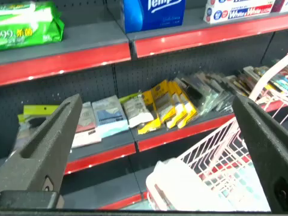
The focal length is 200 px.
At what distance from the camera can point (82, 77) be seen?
2.766 feet

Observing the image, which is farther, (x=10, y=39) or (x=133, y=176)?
(x=133, y=176)

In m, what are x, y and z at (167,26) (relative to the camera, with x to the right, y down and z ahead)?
(0.063, -0.222, 0.538)

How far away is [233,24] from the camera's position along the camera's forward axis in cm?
55.6

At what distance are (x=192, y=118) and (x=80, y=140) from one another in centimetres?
46.2

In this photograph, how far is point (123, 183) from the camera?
1.066 metres

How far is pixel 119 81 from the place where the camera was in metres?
0.912

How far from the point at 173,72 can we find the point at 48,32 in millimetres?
635

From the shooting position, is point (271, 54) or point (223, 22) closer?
point (223, 22)

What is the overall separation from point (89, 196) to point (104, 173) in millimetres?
136

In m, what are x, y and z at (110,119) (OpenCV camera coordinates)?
(-0.136, 0.044, 0.796)

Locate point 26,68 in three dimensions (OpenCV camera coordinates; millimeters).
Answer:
(-260, -87, 430)

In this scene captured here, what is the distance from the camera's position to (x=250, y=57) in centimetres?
108.6

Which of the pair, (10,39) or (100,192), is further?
(100,192)

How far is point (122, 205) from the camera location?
3.391 ft

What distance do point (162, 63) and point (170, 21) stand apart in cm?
39.5

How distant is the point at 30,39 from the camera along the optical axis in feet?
1.518

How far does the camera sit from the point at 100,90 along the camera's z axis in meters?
0.910

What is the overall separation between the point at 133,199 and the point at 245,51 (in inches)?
38.40

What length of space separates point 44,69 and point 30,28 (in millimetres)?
104

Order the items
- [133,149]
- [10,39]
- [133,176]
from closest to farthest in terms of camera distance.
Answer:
[10,39] < [133,149] < [133,176]

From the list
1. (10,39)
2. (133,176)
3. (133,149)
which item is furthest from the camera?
(133,176)

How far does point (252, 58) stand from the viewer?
1.093 metres
